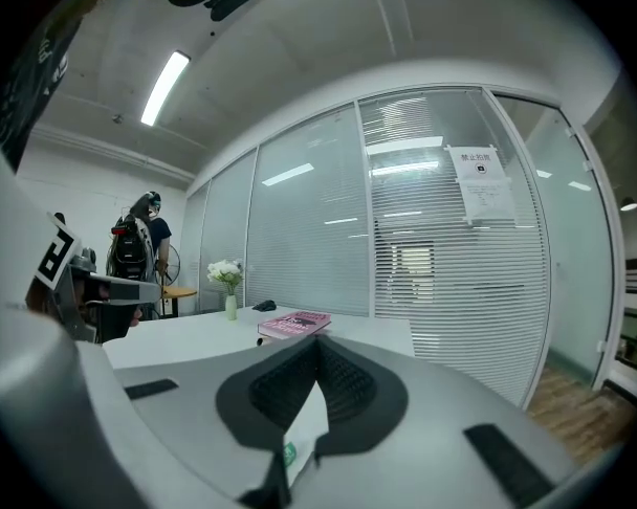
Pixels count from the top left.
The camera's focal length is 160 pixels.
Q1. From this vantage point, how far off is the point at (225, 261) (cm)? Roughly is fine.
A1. ~74 centimeters.

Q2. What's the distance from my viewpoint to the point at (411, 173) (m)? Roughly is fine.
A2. ~0.80 meters.

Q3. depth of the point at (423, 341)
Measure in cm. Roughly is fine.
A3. ~67 centimeters.

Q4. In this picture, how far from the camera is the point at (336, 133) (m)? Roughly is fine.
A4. ~1.07 meters.

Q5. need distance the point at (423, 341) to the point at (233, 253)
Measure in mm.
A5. ~1705 millimeters.

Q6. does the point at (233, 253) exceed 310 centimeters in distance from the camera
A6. No.

